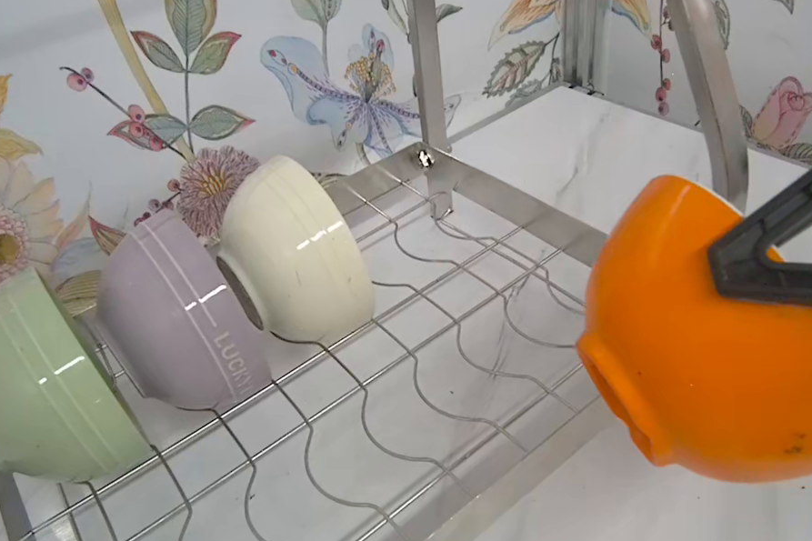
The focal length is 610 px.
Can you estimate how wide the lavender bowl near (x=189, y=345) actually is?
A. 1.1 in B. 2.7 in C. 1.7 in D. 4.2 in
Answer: B
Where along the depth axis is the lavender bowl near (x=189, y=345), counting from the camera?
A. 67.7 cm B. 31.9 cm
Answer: B
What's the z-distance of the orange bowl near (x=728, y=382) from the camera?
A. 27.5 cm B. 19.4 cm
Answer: B
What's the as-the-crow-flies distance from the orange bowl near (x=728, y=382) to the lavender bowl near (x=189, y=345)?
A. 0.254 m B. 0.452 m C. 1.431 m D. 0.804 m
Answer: A
